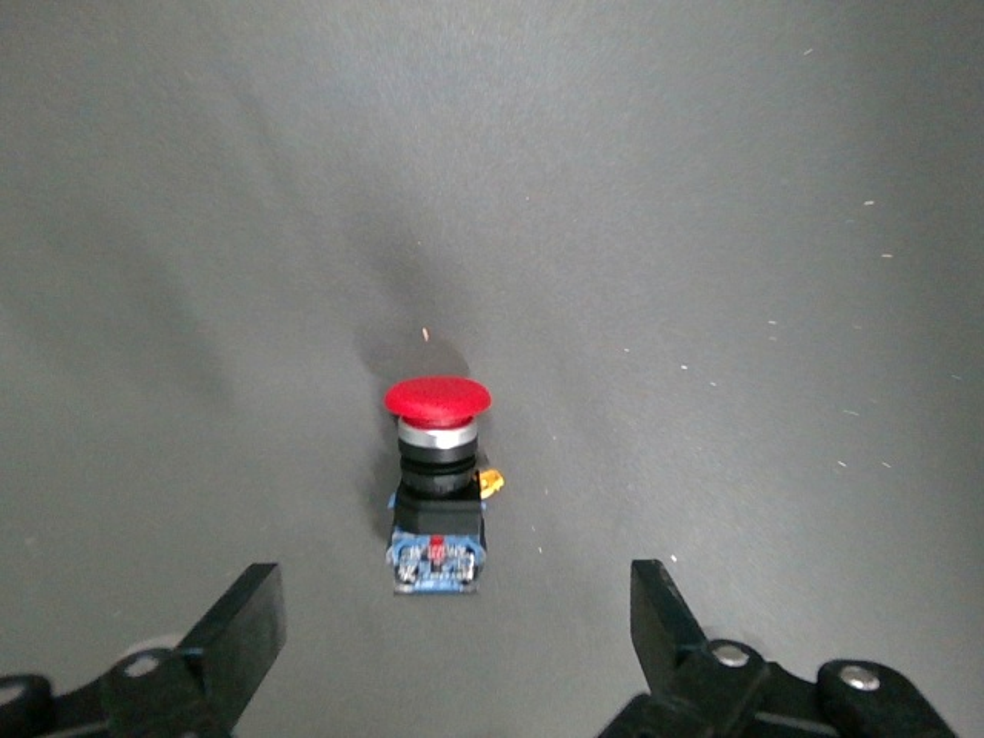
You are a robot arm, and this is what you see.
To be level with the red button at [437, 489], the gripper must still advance 53 millimeters.
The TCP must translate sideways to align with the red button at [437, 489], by 11 millimeters left.
